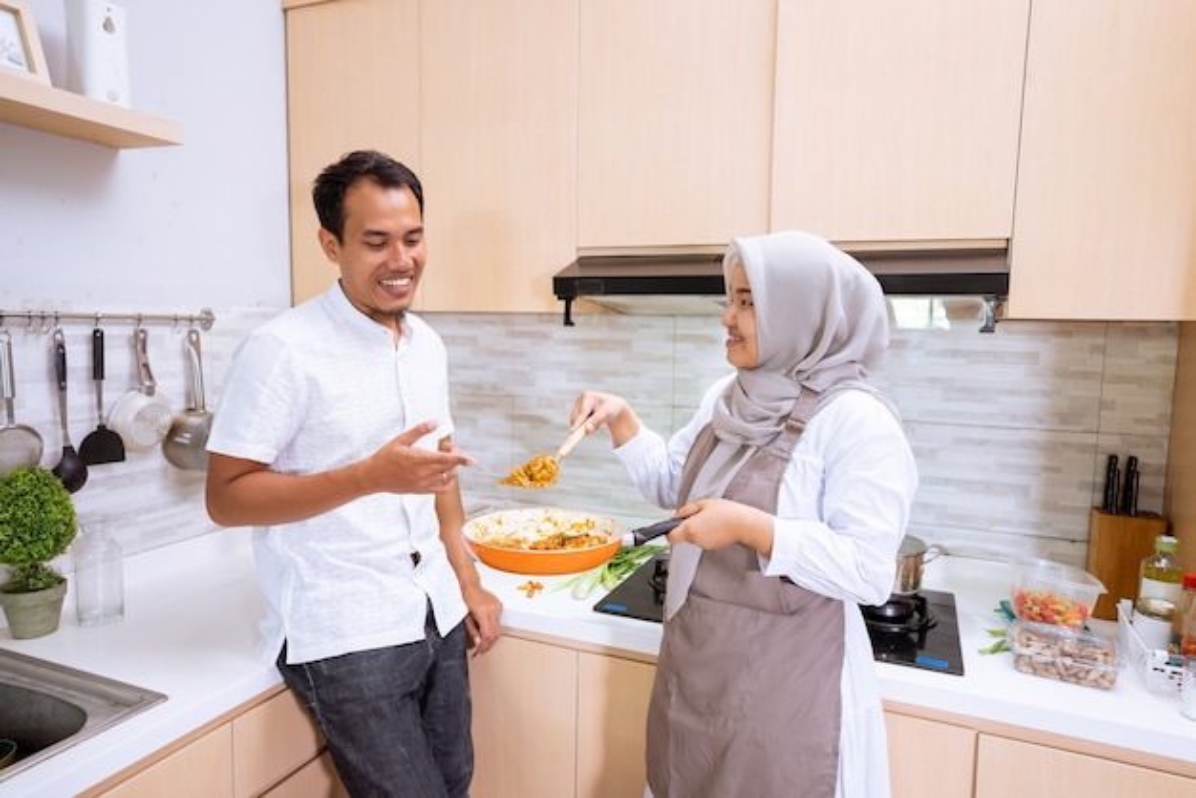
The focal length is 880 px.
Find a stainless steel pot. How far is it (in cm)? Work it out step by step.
Position in the image: (192, 419)
Edge pixels: (186, 468), (197, 331)
Size in pixels = √((197 - 186)² + (468 - 331)²) = 137 px
True size ≈ 29.4 cm
Depth = focal length × true size / size in pixels = 880 × 29.4 / 137 = 188.8 cm
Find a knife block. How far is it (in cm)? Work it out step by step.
Position in the image: (1120, 554)
Edge pixels: (1101, 617), (1130, 516)
Size in pixels = √((1130 - 1101)² + (617 - 516)²) = 105 px
True size ≈ 20.5 cm
Depth = focal length × true size / size in pixels = 880 × 20.5 / 105 = 171.8 cm
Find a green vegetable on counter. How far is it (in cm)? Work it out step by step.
Position in the image: (610, 571)
Edge pixels: (553, 588), (667, 546)
Size in pixels = √((667 - 553)² + (588 - 546)²) = 121 px
True size ≈ 25.8 cm
Depth = focal length × true size / size in pixels = 880 × 25.8 / 121 = 187.6 cm
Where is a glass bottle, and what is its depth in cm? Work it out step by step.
Position in the image: (1158, 594)
Edge pixels: (1153, 648), (1166, 535)
Size in pixels = √((1166 - 1153)² + (648 - 535)²) = 114 px
True size ≈ 19.5 cm
Depth = focal length × true size / size in pixels = 880 × 19.5 / 114 = 150.5 cm
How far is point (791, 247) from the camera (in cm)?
128.0
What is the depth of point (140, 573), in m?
1.85
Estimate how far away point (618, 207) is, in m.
1.83
